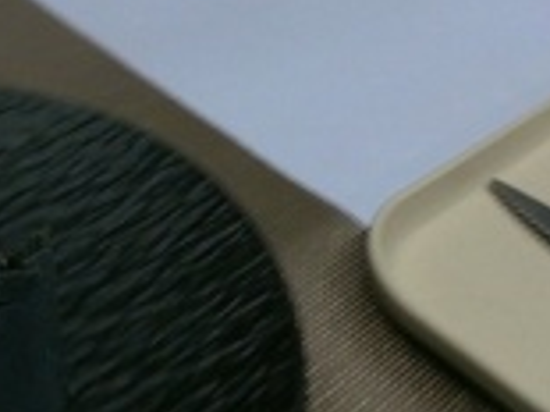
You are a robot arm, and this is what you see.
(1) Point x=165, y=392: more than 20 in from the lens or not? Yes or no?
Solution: No
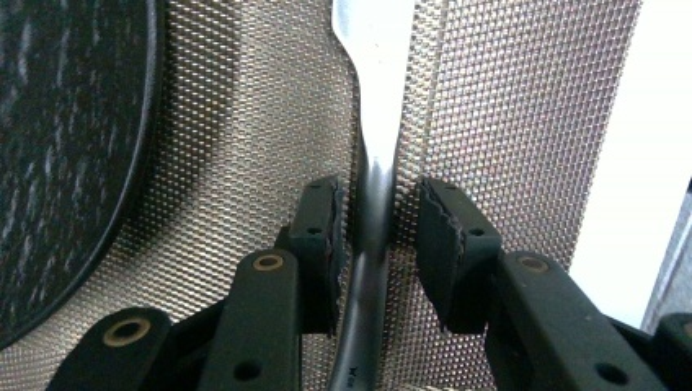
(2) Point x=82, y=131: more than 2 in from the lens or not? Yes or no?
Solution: Yes
